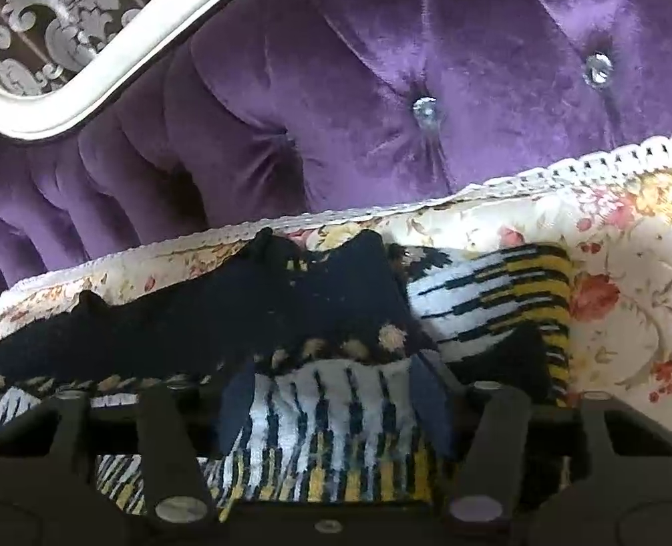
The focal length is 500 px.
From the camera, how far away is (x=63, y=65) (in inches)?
15.83

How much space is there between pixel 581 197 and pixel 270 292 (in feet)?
0.488

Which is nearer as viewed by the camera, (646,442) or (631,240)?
(646,442)

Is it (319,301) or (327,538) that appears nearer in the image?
(327,538)

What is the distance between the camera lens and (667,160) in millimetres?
182

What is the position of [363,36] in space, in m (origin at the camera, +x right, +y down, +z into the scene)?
(0.014, -0.116, 0.225)

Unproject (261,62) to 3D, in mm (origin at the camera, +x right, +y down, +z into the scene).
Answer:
(-41, -115, 253)

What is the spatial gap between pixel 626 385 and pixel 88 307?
0.331m

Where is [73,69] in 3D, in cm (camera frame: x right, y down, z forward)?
(-25.8, -19.6, 40.9)

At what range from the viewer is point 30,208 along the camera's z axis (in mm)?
450

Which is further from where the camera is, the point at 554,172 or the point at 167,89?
the point at 167,89

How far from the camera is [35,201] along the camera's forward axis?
44.5 cm

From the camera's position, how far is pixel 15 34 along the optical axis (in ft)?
1.222

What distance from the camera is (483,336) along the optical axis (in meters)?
0.158

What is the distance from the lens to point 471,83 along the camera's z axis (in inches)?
8.60

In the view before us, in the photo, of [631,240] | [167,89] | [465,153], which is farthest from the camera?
[167,89]

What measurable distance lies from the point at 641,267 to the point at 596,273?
1.9 cm

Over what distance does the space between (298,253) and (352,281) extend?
5.7 centimetres

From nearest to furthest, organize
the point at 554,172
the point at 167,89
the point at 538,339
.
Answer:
the point at 538,339 → the point at 554,172 → the point at 167,89

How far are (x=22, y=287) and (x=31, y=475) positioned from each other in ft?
1.743

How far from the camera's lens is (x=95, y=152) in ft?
1.216

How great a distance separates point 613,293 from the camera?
164mm

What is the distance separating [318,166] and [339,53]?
0.226ft
